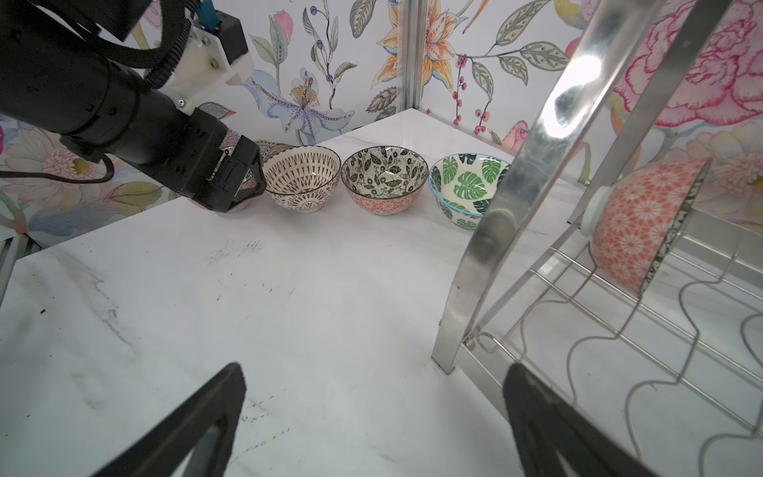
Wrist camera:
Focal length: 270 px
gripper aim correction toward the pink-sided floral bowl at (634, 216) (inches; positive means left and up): -8, 0
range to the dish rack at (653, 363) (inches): 9
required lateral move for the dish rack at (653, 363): right
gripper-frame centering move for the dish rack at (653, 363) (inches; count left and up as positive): -10, -5
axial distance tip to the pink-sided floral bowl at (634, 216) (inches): 5
